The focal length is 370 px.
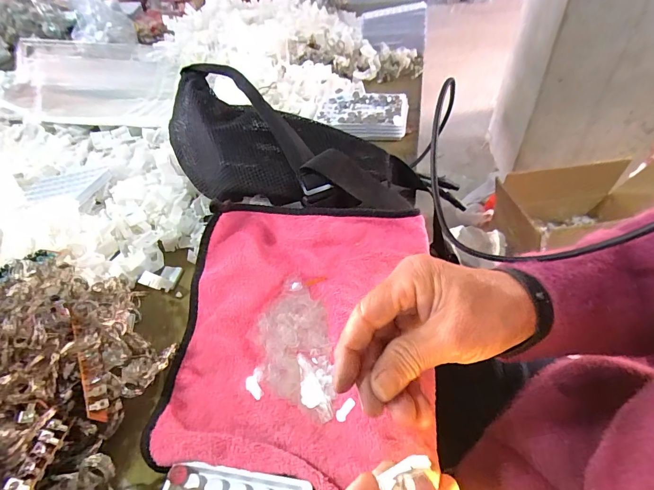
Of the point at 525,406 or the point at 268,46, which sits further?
the point at 268,46

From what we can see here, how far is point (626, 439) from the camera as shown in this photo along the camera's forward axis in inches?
9.22

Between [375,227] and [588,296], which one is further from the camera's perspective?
[375,227]

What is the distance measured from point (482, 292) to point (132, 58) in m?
0.76

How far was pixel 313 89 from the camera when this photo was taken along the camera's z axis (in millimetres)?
616

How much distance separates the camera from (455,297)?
8.65 inches

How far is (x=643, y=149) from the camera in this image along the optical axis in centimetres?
136.2

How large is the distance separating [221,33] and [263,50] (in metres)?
0.13

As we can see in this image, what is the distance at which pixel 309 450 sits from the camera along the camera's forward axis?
0.25 m

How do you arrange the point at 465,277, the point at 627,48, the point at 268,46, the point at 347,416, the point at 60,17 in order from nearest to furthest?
the point at 465,277 < the point at 347,416 < the point at 268,46 < the point at 60,17 < the point at 627,48

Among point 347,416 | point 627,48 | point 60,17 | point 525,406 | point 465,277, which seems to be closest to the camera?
point 465,277

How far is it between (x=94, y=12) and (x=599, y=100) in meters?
1.50

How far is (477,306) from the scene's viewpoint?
0.22 metres

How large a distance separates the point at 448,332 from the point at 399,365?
0.04 metres

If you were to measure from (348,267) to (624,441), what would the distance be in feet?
0.76

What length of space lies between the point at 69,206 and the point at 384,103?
17.10 inches

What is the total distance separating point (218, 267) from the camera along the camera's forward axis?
34.5cm

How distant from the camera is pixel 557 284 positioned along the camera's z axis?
0.745 ft

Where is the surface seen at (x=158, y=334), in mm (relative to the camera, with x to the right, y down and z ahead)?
(-153, 81, 334)

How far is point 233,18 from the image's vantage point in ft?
2.36

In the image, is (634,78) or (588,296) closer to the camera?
(588,296)

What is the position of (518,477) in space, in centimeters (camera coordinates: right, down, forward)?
(16.0, 19.3, 30.6)

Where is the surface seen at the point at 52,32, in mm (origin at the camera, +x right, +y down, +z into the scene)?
(-714, -553, 956)
